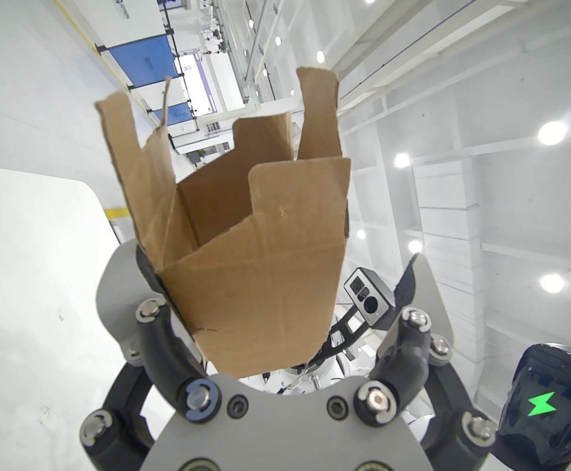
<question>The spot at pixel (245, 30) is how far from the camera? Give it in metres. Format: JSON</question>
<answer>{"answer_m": 5.804}</answer>
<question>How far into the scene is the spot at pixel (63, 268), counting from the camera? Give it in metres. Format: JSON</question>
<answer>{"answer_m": 0.375}</answer>
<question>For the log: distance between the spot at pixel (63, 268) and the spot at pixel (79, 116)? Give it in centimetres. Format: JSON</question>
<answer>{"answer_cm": 256.0}</answer>
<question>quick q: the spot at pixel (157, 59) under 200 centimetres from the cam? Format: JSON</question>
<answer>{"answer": false}</answer>
